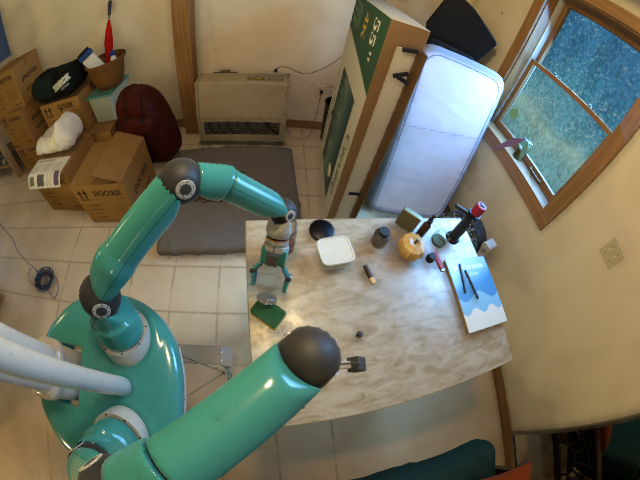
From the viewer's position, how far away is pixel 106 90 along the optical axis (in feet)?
4.812

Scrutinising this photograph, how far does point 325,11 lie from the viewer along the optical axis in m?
1.565

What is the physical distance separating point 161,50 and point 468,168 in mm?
2709

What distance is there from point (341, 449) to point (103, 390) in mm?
1269

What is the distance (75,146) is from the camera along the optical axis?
1402 mm

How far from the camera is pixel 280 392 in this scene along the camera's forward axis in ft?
0.717

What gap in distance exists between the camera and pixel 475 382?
4.839ft

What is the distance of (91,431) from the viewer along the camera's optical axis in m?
0.338

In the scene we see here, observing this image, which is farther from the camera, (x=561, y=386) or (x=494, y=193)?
(x=494, y=193)

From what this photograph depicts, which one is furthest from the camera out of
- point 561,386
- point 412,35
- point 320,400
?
point 561,386

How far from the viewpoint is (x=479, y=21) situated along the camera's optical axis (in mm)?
1173

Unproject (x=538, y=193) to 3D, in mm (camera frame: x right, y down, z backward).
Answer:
(1346, -286, -1282)

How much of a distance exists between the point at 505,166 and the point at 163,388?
6.875ft

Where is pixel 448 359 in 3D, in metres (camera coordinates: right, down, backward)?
(0.447, 0.415, -0.811)

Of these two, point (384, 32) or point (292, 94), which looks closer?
point (384, 32)

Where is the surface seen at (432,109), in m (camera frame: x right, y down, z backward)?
(0.704, -0.817, -1.469)

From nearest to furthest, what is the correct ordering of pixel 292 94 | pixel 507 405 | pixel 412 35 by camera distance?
pixel 412 35, pixel 507 405, pixel 292 94

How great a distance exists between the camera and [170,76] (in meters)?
1.828

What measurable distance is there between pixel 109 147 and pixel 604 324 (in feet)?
10.116

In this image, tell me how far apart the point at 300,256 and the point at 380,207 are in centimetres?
126.1

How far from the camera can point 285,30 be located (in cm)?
167.9

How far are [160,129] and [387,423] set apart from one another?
8.264ft

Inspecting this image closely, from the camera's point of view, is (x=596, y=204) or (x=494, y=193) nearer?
(x=596, y=204)
